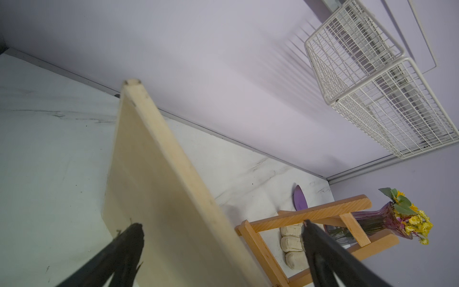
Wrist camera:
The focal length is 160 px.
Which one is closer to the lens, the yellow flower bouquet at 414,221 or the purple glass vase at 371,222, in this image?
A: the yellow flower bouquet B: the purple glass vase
A
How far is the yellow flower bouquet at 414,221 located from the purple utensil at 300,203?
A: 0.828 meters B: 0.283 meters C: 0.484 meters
B
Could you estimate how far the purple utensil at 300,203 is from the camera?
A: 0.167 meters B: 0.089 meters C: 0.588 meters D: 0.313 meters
C
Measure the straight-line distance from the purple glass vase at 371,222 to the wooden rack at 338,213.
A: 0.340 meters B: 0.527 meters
A
